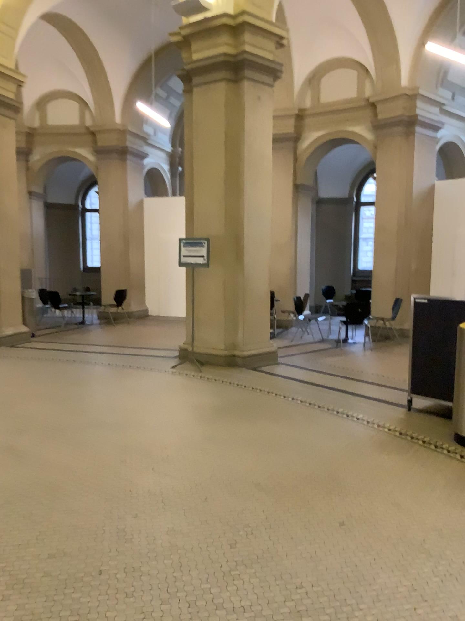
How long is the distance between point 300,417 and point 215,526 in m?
2.14

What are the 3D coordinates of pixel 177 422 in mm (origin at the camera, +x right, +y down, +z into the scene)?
(-523, 1044, 4797)

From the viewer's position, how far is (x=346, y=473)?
3.70 metres

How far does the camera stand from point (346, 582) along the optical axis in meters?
2.49

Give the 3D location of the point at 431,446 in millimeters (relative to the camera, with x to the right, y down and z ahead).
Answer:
(1602, 1114, 4219)

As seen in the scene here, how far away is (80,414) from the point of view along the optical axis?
4.93 metres

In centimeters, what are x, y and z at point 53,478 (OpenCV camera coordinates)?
(-124, 116, 358)

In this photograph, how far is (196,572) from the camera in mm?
2547

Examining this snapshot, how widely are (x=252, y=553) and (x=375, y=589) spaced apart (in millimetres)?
632

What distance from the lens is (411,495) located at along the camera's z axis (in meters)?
3.37

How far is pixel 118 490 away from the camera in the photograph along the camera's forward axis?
341cm

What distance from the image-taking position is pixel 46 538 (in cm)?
283

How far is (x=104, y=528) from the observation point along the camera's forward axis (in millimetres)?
2928

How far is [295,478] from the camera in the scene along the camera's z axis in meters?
3.61
